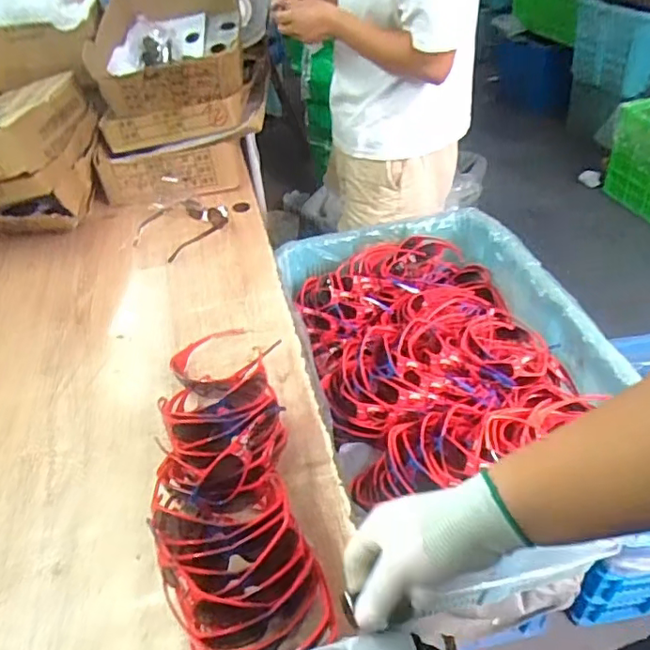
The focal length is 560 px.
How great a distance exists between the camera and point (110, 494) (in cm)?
66.8

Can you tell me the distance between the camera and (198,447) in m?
0.63

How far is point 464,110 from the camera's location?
3.848 ft

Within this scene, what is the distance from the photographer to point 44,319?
951 millimetres

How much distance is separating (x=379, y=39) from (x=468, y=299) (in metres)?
0.50

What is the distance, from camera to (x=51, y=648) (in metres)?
0.55

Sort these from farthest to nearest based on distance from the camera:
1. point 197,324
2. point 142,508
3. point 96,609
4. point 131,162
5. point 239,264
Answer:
1. point 131,162
2. point 239,264
3. point 197,324
4. point 142,508
5. point 96,609

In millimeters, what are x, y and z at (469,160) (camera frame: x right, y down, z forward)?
(555, -635, 2151)

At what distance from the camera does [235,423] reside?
640mm

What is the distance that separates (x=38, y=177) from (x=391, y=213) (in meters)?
0.70

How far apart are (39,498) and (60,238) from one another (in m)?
0.61

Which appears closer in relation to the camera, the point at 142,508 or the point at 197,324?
the point at 142,508

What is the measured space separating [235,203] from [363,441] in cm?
63.3

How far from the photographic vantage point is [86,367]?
0.84 m

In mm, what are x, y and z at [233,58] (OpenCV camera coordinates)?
(-180, -525, 1100)

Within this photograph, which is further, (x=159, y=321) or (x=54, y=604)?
(x=159, y=321)

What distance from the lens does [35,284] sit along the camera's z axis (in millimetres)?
1023

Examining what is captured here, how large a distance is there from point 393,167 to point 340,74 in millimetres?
213

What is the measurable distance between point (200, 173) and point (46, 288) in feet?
1.28

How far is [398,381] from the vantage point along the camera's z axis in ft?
2.69

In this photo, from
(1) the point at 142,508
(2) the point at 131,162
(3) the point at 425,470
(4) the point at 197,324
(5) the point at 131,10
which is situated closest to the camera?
(1) the point at 142,508

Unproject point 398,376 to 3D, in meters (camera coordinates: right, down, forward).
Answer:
(0.110, 0.077, 0.836)

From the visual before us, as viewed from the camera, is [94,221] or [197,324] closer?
[197,324]
